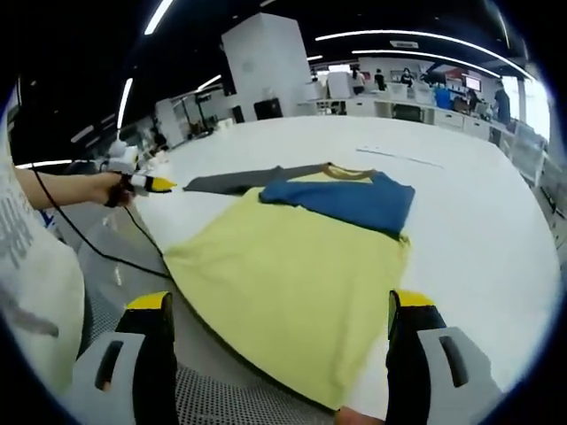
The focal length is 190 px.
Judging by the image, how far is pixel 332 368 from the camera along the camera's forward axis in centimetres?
13.0

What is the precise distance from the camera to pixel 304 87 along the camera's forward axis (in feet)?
7.567

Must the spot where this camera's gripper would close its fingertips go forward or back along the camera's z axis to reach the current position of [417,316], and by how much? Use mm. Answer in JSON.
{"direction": "back", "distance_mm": 66}

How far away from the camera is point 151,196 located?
0.644 metres

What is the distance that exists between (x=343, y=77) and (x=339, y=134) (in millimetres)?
1947

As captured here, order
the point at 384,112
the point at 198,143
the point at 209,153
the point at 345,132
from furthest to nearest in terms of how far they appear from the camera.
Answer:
1. the point at 384,112
2. the point at 198,143
3. the point at 209,153
4. the point at 345,132

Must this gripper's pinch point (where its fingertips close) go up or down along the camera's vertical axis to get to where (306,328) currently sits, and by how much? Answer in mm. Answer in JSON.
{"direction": "down", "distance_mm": 70}

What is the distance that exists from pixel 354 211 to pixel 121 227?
719mm

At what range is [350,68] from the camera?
11.926ft

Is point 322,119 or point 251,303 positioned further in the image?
point 322,119

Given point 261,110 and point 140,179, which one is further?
point 261,110

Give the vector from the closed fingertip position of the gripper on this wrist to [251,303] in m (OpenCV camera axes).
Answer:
(-0.048, 0.059, 0.088)

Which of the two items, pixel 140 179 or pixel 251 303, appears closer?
pixel 251 303

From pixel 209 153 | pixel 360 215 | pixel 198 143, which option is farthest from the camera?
pixel 198 143

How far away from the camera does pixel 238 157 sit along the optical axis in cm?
71.8

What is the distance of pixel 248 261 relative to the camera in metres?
0.274

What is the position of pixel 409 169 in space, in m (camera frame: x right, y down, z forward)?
(0.330, -0.110, 0.386)

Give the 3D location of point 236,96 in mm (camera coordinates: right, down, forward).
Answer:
(-843, -2228, 3042)

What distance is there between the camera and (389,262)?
0.211 m

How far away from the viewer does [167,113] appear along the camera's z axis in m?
5.021

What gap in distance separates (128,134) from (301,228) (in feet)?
22.063

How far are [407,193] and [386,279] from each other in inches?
7.95

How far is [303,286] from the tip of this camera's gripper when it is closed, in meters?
0.102

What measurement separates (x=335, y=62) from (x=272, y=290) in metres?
7.663

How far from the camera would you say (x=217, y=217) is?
1.273 ft

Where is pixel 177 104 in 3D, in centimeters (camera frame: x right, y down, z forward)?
(-363.0, -383.4, 512.4)

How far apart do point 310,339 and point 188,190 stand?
22.16 inches
